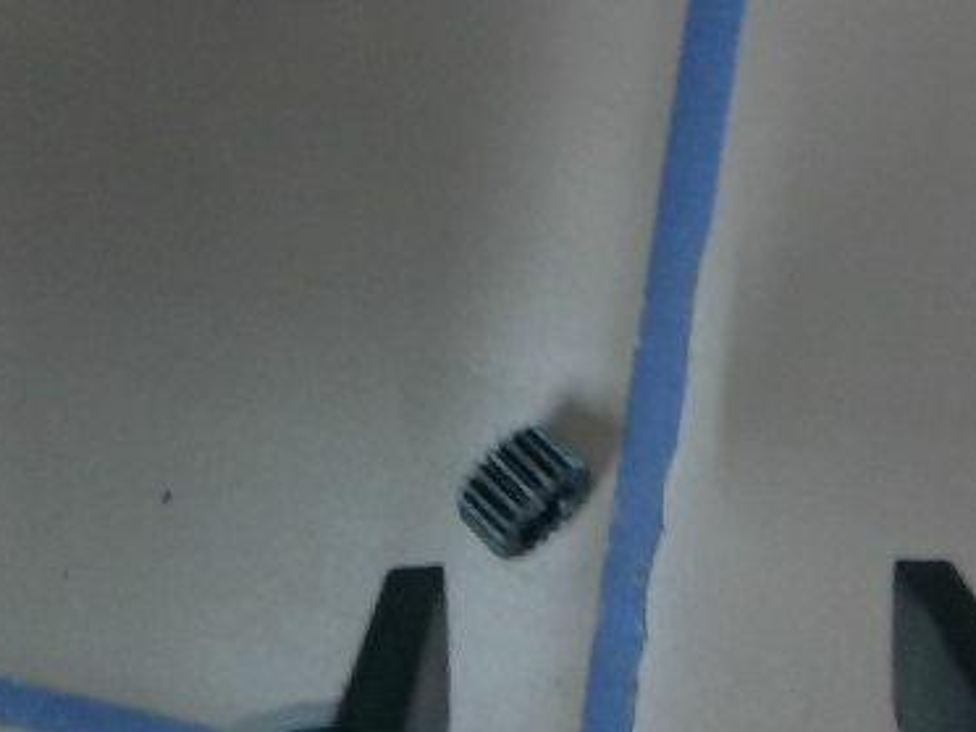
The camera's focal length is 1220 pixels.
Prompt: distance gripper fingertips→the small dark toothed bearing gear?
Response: About 6.5 cm.

